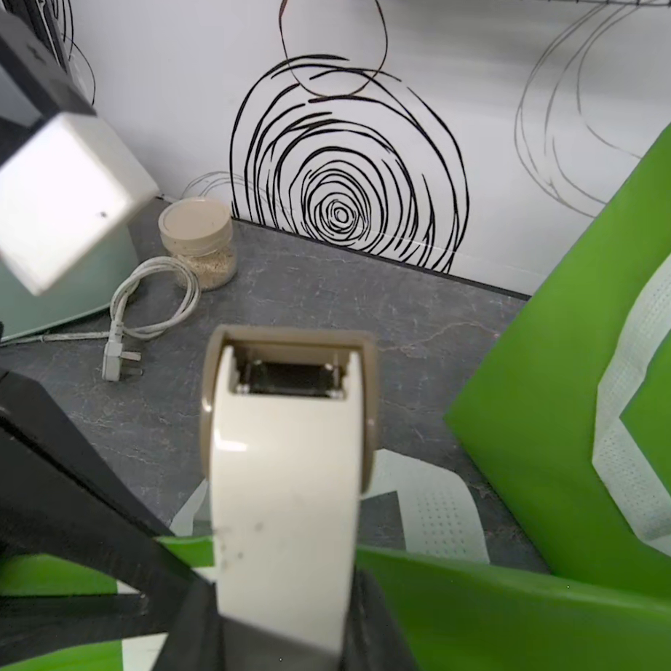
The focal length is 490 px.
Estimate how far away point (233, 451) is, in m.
0.07
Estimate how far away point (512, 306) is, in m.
0.51
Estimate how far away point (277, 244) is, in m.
0.61
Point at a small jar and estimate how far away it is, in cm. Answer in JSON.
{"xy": [193, 225], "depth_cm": 52.4}
